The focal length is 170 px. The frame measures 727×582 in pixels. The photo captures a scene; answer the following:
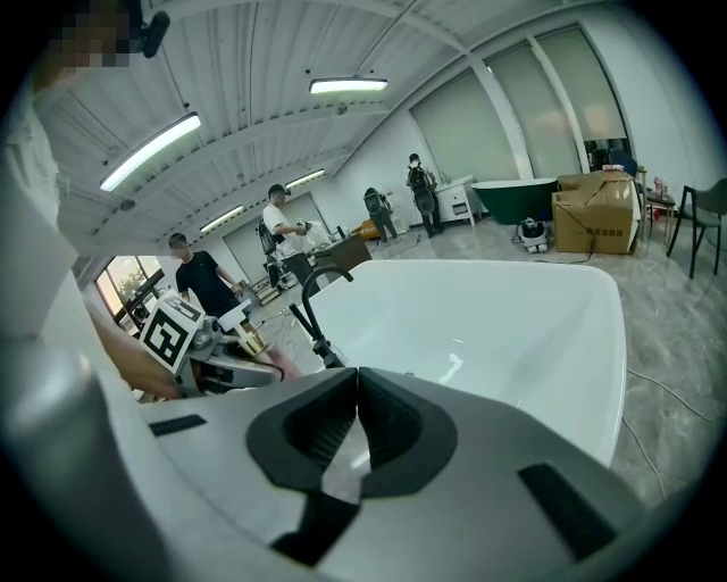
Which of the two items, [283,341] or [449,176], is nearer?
[283,341]

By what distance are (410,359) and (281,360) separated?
90.2 centimetres

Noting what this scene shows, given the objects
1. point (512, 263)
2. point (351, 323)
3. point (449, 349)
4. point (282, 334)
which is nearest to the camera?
point (512, 263)

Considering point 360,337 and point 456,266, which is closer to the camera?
point 456,266

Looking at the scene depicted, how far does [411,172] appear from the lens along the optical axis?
8.747ft

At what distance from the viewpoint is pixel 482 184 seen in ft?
6.961

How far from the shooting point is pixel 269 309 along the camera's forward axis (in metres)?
3.737

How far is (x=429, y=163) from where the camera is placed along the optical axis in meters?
2.867

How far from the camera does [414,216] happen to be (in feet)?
12.719

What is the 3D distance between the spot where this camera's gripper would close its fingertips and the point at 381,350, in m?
1.100

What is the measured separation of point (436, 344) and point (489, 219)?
277.0 cm

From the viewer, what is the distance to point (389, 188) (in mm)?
3903

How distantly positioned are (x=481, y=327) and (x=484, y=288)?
217mm

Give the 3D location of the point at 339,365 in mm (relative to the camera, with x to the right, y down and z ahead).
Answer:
(-65, 213, 445)

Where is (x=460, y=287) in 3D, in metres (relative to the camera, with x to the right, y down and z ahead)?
(0.477, -0.003, 0.772)

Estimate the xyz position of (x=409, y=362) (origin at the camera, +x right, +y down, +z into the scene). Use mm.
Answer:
(278, 442, 954)

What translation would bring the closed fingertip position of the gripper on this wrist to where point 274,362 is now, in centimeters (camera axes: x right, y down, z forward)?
(-11.7, 5.1, 10.8)

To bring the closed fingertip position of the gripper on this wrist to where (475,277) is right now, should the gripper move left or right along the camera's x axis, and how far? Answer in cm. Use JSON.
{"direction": "right", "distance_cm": 51.2}

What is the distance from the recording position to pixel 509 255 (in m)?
1.477

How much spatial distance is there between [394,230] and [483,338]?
11.255ft

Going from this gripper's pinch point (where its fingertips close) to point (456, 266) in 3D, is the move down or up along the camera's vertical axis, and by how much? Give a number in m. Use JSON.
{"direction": "up", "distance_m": 0.153}

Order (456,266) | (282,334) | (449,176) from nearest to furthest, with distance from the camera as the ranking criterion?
(456,266), (282,334), (449,176)

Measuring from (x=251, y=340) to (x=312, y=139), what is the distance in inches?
166.44

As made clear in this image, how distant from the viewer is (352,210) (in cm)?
490.9

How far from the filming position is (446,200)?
277.4cm

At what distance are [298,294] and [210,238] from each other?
3150 mm

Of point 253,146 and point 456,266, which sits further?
point 253,146
